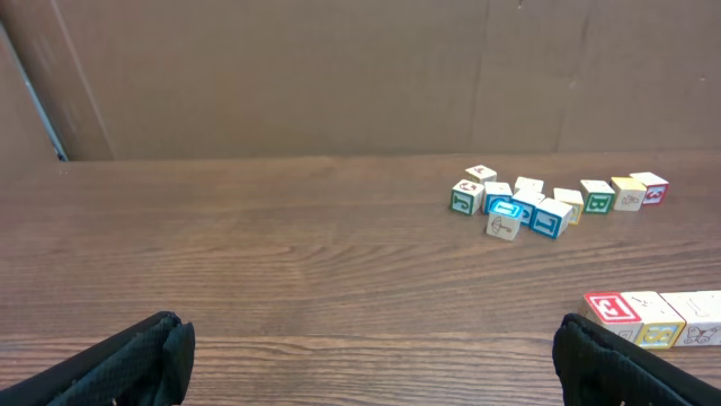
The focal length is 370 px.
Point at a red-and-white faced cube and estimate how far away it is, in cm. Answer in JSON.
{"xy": [655, 182], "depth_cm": 44.3}
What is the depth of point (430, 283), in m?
0.343
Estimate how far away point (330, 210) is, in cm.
46.2
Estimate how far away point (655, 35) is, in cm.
51.9
